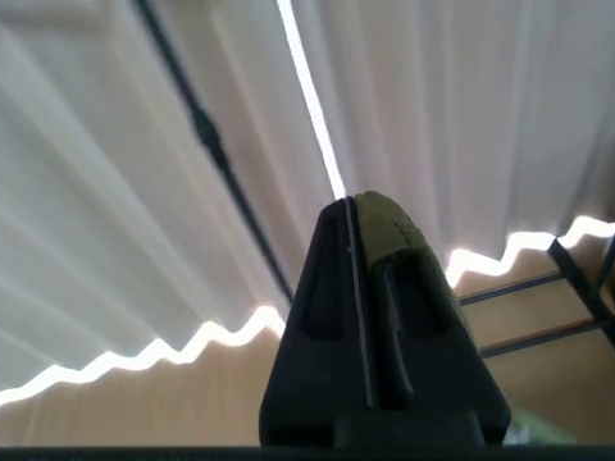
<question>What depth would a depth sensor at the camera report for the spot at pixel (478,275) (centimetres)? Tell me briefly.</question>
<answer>Roughly 123.0cm from the viewpoint.</answer>
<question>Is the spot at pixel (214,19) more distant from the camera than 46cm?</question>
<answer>yep</answer>
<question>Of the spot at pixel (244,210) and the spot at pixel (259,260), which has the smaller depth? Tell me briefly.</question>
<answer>The spot at pixel (244,210) is nearer.</answer>
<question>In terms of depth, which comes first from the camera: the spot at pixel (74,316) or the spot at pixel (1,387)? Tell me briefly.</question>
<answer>The spot at pixel (74,316), it seems.</answer>
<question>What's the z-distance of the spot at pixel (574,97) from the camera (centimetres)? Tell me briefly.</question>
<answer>The camera is 87.2cm from the spot at pixel (574,97).</answer>
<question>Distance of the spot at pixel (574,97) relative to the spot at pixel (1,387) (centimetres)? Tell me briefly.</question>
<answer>They're about 181.1cm apart.</answer>
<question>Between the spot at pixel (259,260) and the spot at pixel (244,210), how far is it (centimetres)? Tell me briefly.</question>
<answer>Close to 38.4cm.</answer>
